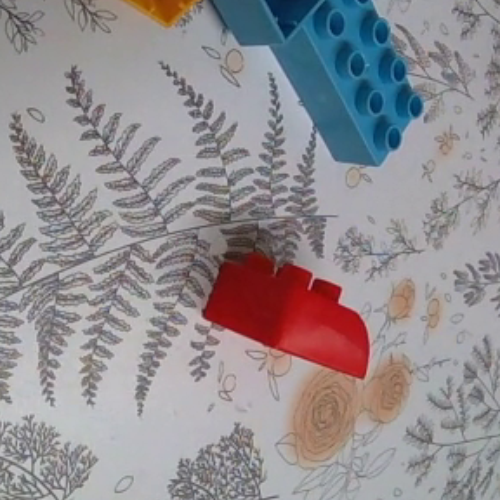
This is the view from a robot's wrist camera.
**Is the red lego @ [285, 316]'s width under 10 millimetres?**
No

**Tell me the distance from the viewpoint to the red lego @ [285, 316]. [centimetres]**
It's roughly 19.1 centimetres from the lens.

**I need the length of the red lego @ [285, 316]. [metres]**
0.053 metres, roughly.

